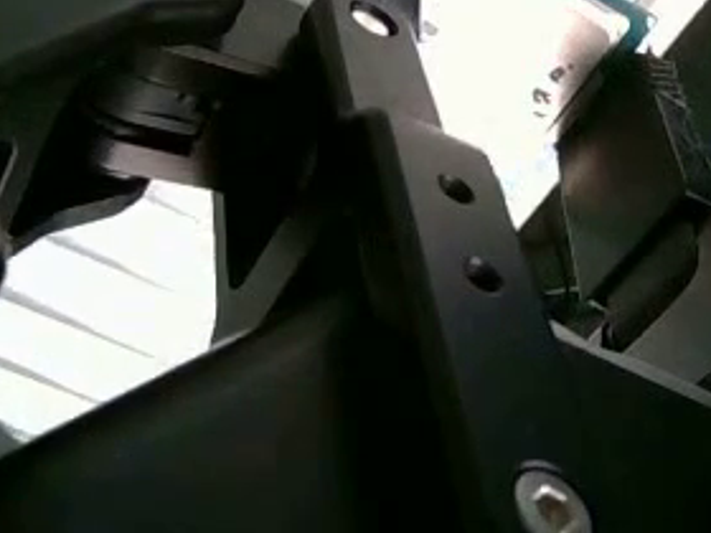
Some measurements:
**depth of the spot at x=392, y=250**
8.3 centimetres

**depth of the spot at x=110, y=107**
11.1 centimetres

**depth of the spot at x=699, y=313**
11.4 centimetres

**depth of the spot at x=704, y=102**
127.8 centimetres

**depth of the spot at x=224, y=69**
11.0 centimetres

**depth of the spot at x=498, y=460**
6.9 centimetres

